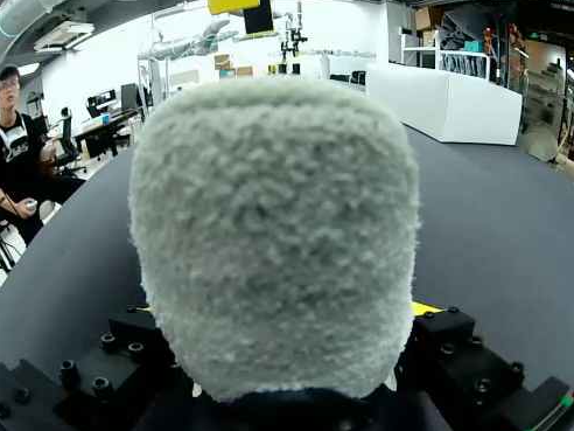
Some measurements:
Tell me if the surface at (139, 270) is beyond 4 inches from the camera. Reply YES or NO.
YES
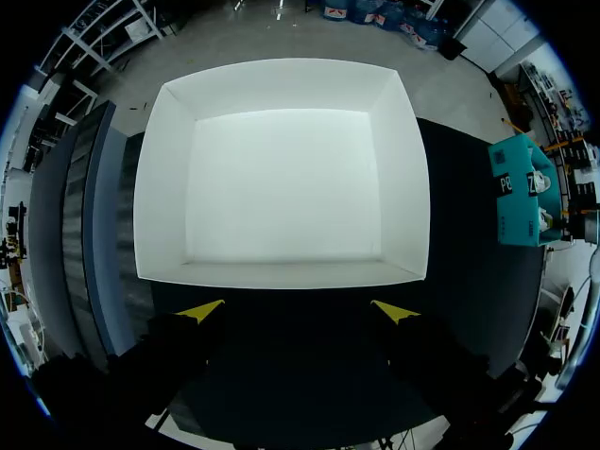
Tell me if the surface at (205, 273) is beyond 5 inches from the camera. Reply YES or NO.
YES
